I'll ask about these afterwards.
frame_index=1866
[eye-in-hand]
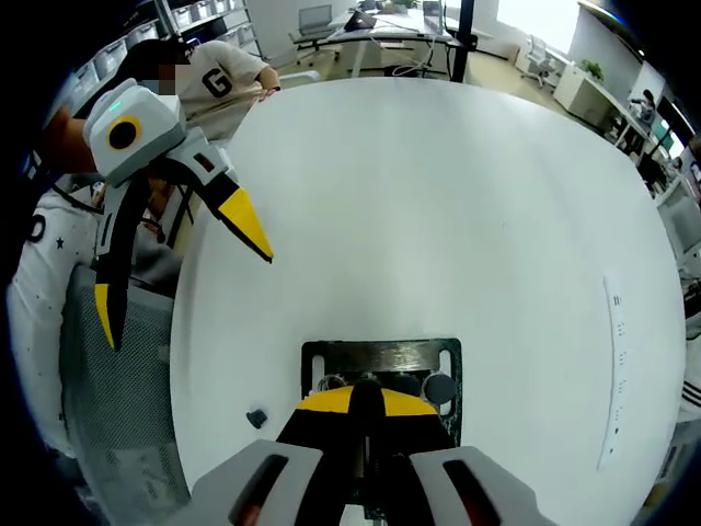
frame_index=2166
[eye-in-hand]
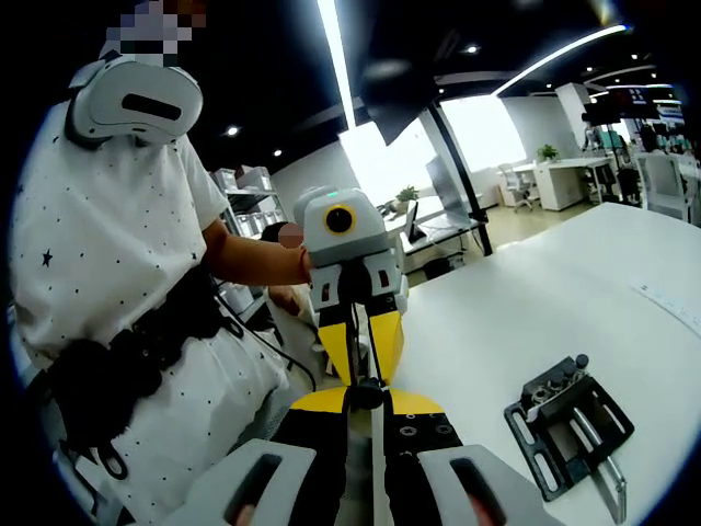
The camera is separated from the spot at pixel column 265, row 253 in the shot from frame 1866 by 132 mm.
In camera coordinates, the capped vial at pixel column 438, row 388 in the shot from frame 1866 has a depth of 123 mm.
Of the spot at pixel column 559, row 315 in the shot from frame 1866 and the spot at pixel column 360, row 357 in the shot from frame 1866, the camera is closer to the spot at pixel column 360, row 357 in the shot from frame 1866.
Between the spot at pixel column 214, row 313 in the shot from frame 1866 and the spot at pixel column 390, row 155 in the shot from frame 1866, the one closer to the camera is the spot at pixel column 214, row 313 in the shot from frame 1866.
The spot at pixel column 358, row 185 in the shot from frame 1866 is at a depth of 253 mm.
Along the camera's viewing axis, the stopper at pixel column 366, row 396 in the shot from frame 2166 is 113 mm out.
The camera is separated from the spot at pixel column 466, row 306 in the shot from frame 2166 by 500 mm.
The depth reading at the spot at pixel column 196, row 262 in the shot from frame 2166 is 215 mm.
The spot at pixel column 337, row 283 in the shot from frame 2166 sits 203 mm from the camera.
